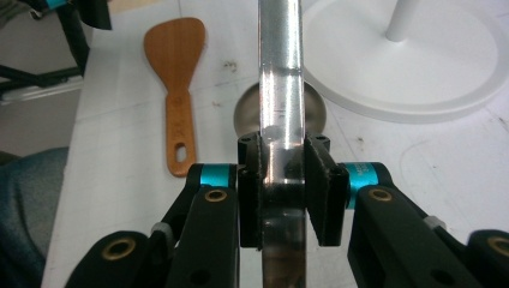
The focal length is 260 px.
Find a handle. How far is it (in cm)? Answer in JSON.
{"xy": [179, 129], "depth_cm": 23.5}
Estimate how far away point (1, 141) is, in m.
1.11
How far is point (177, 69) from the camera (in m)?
0.28
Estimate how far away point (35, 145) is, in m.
1.07
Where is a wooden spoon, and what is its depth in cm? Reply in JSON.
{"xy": [174, 39], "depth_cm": 31.1}
